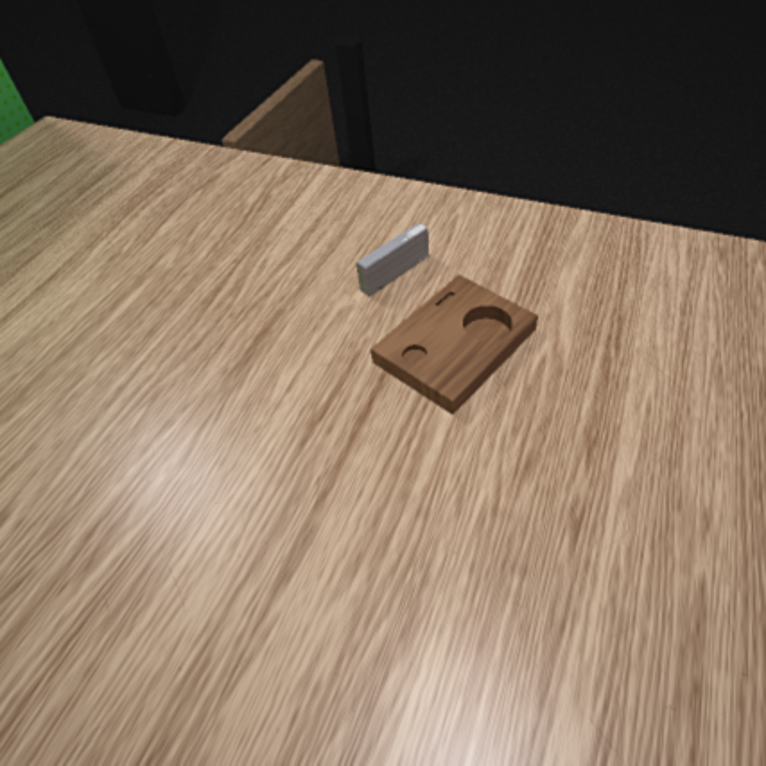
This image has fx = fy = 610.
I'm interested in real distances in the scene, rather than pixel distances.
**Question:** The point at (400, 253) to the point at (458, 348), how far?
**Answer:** About 0.089 metres.

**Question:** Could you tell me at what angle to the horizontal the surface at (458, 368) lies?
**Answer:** About 0°.

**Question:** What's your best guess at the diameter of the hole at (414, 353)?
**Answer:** About 0.015 metres.

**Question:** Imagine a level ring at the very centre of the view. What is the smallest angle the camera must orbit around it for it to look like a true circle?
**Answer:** About 39°.

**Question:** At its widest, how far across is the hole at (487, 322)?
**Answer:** About 0.031 metres.

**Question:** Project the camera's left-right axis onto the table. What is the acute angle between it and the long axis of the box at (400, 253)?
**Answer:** About 43°.

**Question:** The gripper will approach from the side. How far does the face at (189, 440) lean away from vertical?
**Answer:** About 90°.

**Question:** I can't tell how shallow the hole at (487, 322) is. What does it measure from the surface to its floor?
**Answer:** About 0.012 metres.

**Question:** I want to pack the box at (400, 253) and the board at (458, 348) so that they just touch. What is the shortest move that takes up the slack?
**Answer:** About 0.038 metres.

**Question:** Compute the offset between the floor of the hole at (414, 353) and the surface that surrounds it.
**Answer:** About 0.004 metres.

